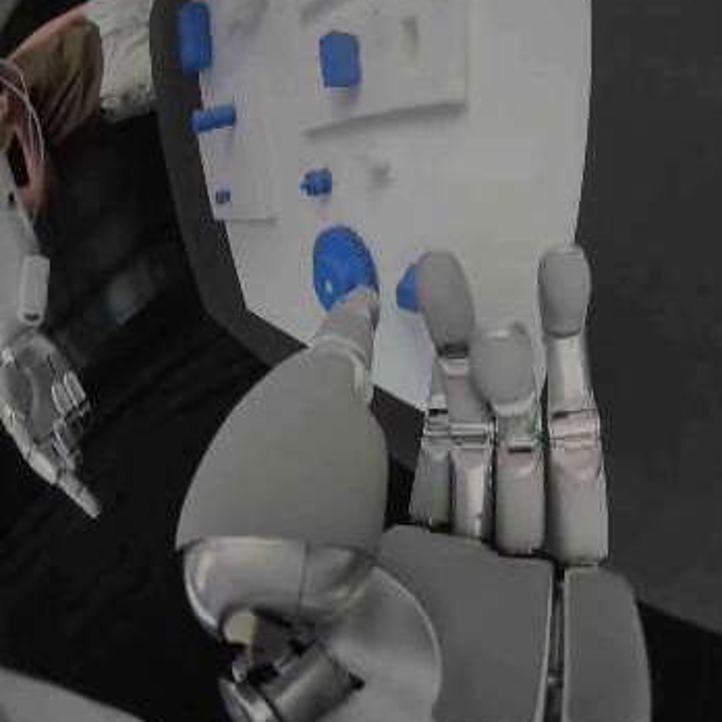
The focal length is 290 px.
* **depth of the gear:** 183 mm.
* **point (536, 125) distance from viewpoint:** 88 mm.
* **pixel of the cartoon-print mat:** Not in view.
